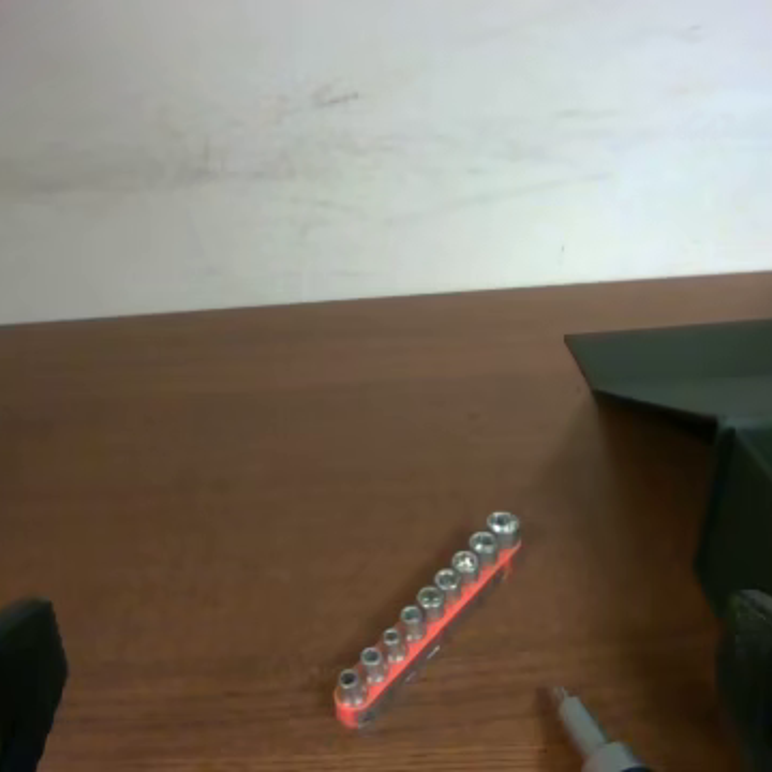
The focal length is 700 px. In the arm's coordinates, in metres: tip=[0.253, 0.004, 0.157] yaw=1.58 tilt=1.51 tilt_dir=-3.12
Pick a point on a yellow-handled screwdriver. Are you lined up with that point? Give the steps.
Yellow-handled screwdriver: at (590, 728)
Spot straight below the gripper: below the image
Gap right in the image ~ 0.061 m
Gap up in the image ~ 0.088 m
Image right, in the arm's axes = (cos(yaw), sin(yaw)) = (cos(1.58), sin(1.58)) = (-0.009, 1.000)
Image up, in the arm's axes = (-sin(yaw), cos(yaw)) = (-1.000, -0.009)
Move = gap right * image right + gap up * image up = 0.061 * (-0.009, 1.000) + 0.088 * (-1.000, -0.009) = (-0.089, 0.060) m
New position = tip + move = (0.253, 0.004) + (-0.089, 0.060) = (0.164, 0.064) m
Length of the move = sqrt((-0.089)**2 + 0.060**2) = 0.107 m
Lined up (within 0.02 m)? 0.107 >= 0.02, so no
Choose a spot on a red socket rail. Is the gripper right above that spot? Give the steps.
Red socket rail: at (432, 614)
Spot straight below the gripper: below the image
Gap right in the image ~ 0.006 m
Gap up in the image ~ 0.141 m
Image right, in the arm's axes = (cos(yaw), sin(yaw)) = (cos(1.58), sin(1.58)) = (-0.009, 1.000)
Image up, in the arm's axes = (-sin(yaw), cos(yaw)) = (-1.000, -0.009)
Move = gap right * image right + gap up * image up = 0.006 * (-0.009, 1.000) + 0.141 * (-1.000, -0.009) = (-0.141, 0.005) m
New position = tip + move = (0.253, 0.004) + (-0.141, 0.005) = (0.112, 0.009) m
Length of the move = sqrt((-0.141)**2 + 0.005**2) = 0.141 m
Lined up (within 0.02 m)? 0.141 >= 0.02, so no
